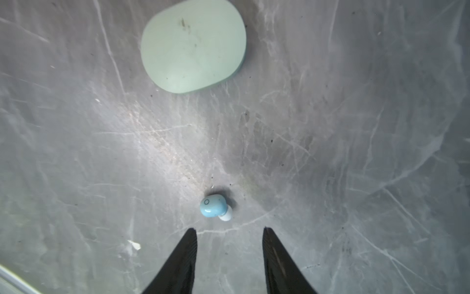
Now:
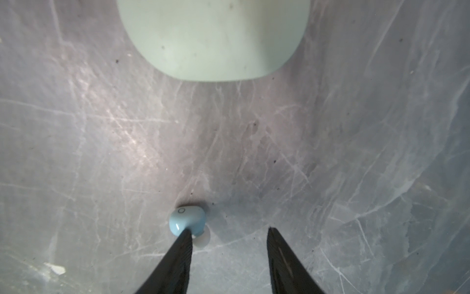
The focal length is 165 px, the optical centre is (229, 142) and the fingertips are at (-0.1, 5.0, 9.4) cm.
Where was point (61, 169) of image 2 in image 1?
[131, 169]
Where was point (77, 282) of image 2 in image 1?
[148, 257]
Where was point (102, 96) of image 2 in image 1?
[146, 118]
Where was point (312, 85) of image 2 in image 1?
[283, 72]
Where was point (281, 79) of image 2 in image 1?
[257, 76]
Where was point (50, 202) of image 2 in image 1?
[128, 194]
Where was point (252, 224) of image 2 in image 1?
[269, 201]
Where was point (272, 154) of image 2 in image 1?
[268, 135]
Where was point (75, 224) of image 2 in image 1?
[142, 209]
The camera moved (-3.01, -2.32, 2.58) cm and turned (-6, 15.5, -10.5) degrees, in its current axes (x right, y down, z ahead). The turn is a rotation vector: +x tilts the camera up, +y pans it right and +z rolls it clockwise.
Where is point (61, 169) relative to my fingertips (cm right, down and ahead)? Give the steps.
Same point in image 1: (131, 169)
Lens distortion: small
With the camera's turn undone = (131, 169) rotated by (6, -15.5, 10.5) degrees = (55, 129)
Shift in y = 129 - 169 = -40 px
Pixels from centre = 129 - 142 = -13 px
Depth = (focal length * move down - pixels from centre * move ahead) / shift = (165 * (-2.32) - (-13) * 2.58) / (-40) = (-382.8 - (-33.54)) / (-40) = -349.26 / (-40) = 8.7 cm
Right of the camera = (x - centre x) * depth / focal length = (61 - 229) * 8.7 / 165 = -8.9 cm
Down from the camera = (y - centre y) * depth / focal length = (169 - 142) * 8.7 / 165 = 1.4 cm
Offset = (right, down, depth) - fingertips = (-8.9, 1.4, 8.7) - (-0.1, 5.0, 9.4) = (-8.8, -3.6, -0.7) cm
Is that point where the fingertips would close? no
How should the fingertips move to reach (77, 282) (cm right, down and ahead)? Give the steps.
Same point in image 1: (148, 257)
Lens distortion: small
With the camera's turn undone = (148, 257) rotated by (6, -15.5, 10.5) degrees = (68, 231)
Shift in y = 231 - 282 = -51 px
Pixels from centre = 231 - 142 = 89 px
Depth = (focal length * move down - pixels from centre * move ahead) / shift = (165 * (-2.32) - 89 * 2.58) / (-51) = (-382.8 - 229.62) / (-51) = -612.42 / (-51) = 12.0 cm
Right of the camera: about -11.1 cm
Down from the camera: about 9.6 cm
Offset = (right, down, depth) - fingertips = (-11.1, 9.6, 12.0) - (-0.1, 5.0, 9.4) = (-11.0, 4.6, 2.6) cm
Is that point where the fingertips would close? no
